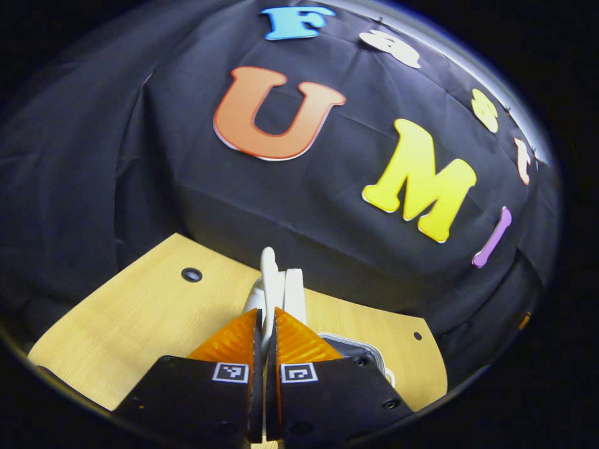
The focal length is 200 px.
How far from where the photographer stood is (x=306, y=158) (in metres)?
0.475

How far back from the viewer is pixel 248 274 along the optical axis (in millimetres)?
540

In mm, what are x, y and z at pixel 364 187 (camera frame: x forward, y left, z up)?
(490, -166, 107)

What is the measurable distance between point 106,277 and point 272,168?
735mm

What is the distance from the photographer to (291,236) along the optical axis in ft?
1.790

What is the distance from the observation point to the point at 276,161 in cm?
48.0

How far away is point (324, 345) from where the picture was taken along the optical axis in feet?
0.289

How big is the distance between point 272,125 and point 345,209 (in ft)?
0.999

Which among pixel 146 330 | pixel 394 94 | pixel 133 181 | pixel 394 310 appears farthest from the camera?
pixel 394 310

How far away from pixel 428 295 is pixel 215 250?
787 millimetres

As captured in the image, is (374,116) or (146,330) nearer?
(146,330)

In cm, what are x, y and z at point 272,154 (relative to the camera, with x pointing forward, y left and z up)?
(47.3, 6.2, 19.8)

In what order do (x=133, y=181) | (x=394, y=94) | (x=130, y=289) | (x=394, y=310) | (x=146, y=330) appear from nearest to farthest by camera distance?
1. (x=146, y=330)
2. (x=130, y=289)
3. (x=394, y=94)
4. (x=133, y=181)
5. (x=394, y=310)

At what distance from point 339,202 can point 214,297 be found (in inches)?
15.67

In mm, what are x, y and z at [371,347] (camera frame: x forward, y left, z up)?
(363, -178, -318)

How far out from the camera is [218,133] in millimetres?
453

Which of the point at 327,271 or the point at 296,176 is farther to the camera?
the point at 327,271

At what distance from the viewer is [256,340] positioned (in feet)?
0.304

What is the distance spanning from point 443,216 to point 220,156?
671mm

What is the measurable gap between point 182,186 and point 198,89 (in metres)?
0.343

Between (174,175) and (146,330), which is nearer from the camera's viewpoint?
(146,330)

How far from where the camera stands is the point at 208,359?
0.067 meters

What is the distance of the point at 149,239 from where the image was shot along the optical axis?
568 mm
